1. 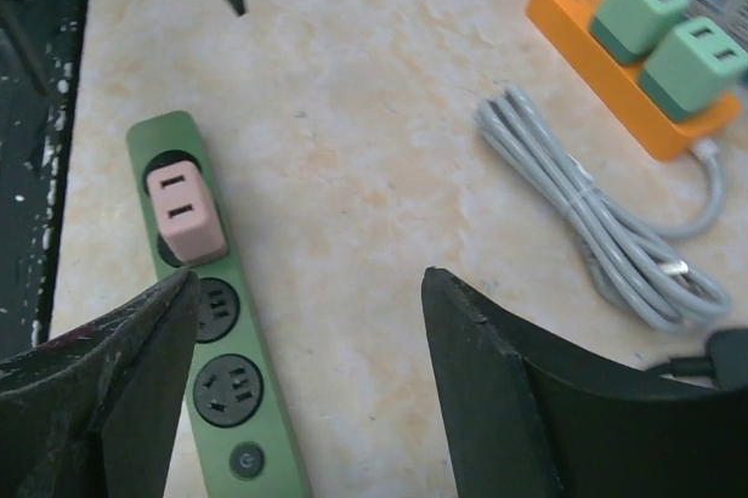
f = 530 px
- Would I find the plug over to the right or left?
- Left.
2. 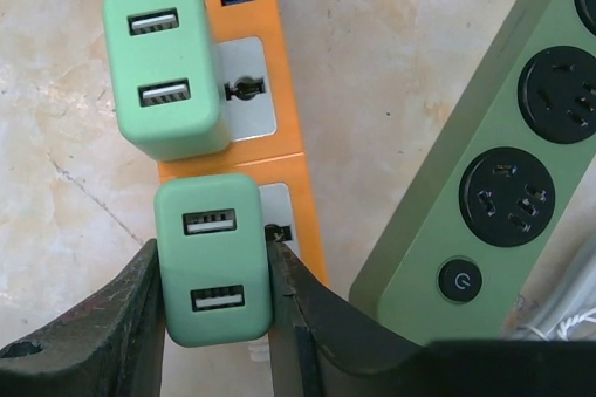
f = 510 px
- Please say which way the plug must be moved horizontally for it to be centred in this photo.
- Right.
